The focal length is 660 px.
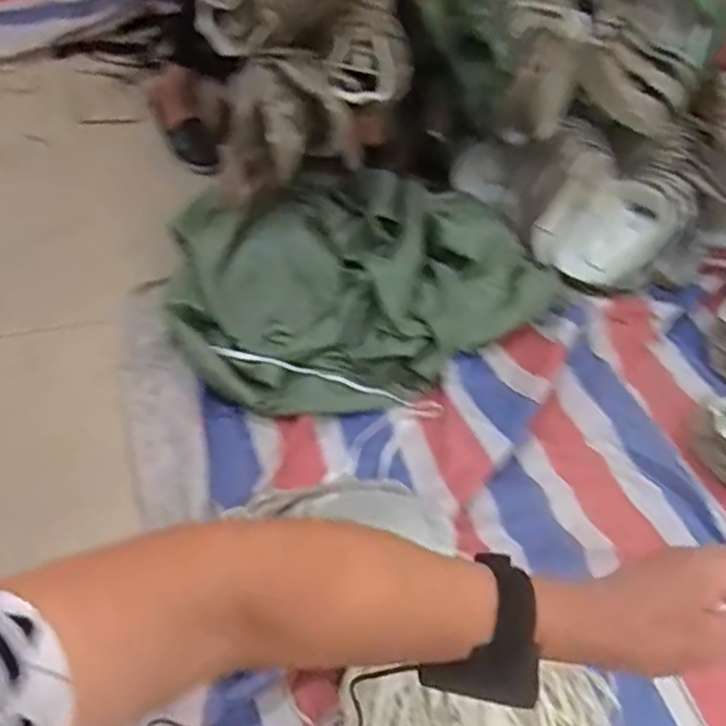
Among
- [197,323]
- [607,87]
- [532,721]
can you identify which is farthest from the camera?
[607,87]

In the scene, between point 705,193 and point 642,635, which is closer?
point 642,635

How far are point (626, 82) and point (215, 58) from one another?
0.702 meters

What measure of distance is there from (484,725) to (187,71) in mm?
1204

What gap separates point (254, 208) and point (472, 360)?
1.402 feet

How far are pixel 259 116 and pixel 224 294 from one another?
0.272 m

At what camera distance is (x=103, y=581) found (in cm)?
25.8

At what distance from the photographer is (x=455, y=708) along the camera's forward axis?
657mm

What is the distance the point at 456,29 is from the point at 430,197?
0.375 metres

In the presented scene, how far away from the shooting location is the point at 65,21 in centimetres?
157.6

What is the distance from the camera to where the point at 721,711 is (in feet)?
2.664

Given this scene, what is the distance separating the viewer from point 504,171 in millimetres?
1302

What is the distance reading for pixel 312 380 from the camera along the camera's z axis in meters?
1.021

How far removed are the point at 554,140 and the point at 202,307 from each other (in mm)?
704

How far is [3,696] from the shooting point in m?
0.199

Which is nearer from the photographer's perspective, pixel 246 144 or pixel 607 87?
pixel 246 144

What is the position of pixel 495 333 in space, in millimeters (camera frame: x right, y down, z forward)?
(227, -50, 1132)

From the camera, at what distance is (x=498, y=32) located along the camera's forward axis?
4.148 feet

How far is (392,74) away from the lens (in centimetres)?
105.8

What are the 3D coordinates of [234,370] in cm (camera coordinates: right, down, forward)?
(-19.8, 1.2, 101.5)

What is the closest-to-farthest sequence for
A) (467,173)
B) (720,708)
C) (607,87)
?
(720,708)
(607,87)
(467,173)

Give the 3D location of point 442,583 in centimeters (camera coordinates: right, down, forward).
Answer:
(4.0, 11.2, 33.3)

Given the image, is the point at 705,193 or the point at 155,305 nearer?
the point at 155,305
